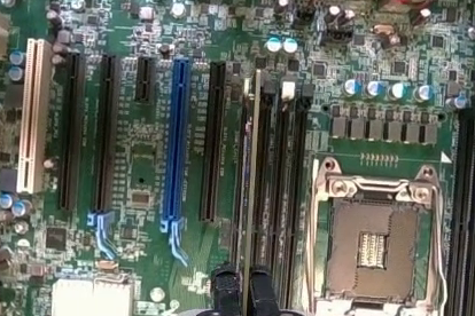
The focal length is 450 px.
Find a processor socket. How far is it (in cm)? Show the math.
Pixel: (372, 250)
Endpoints: (306, 238), (441, 243)
Size in the image = sqrt((441 - 306)^2 + (243 - 238)^2) = 135 px
Real size: about 7.7 cm
Distance from the camera = focal length * real size / size in the image = 450 * 7.7 / 135 = 25.7 cm
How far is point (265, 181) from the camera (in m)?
0.26
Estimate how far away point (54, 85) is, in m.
0.26
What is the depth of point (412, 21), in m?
0.26
